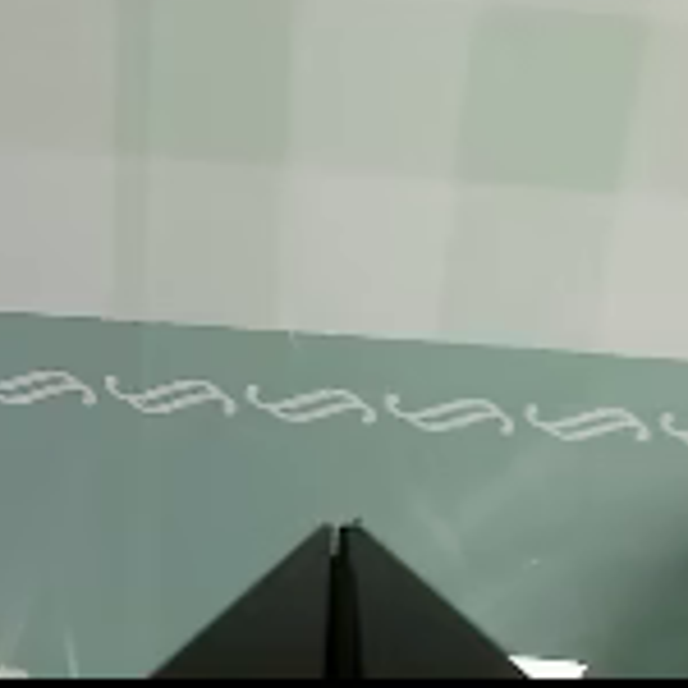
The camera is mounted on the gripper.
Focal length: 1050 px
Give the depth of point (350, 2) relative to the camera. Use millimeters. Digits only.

247

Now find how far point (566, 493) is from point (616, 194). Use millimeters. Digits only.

82

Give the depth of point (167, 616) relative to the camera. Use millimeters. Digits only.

297

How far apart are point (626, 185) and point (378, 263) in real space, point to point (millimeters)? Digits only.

65

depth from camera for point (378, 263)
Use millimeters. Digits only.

268

